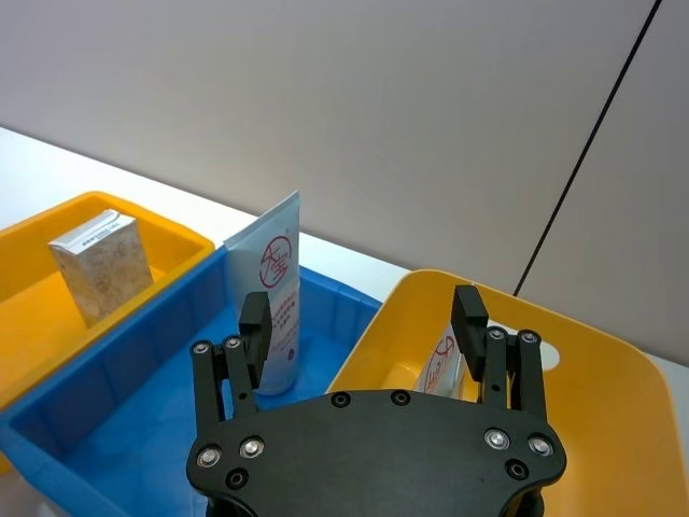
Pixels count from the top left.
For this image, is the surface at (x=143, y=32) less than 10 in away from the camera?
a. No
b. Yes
a. No
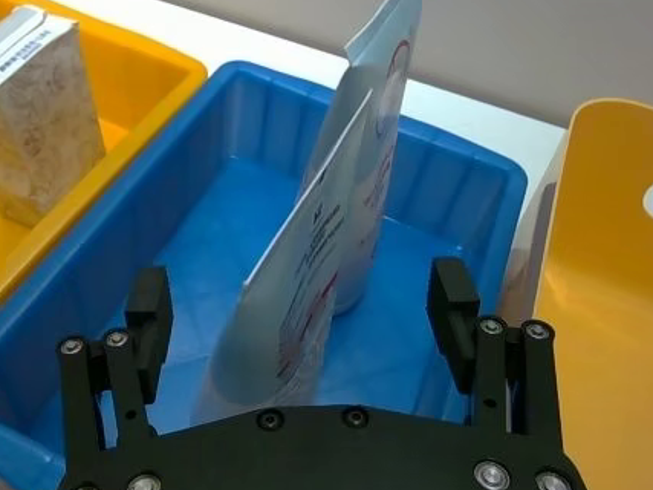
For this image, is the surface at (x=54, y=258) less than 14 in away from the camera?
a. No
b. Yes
b. Yes
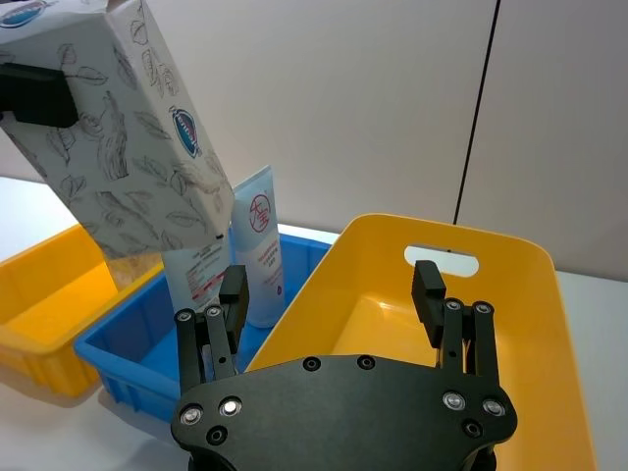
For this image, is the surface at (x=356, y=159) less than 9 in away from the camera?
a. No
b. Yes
a. No
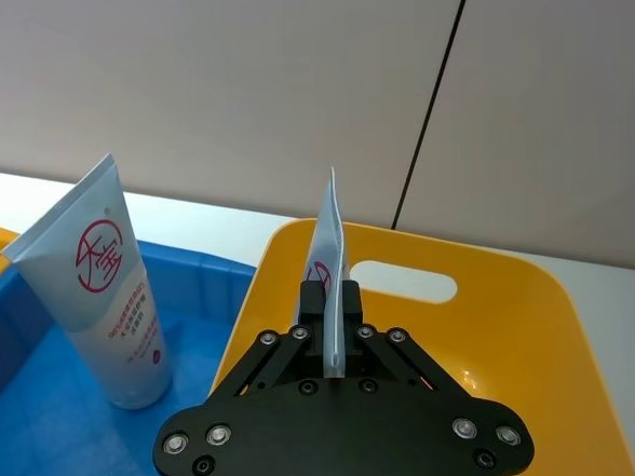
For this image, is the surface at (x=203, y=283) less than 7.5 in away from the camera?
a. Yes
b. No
b. No
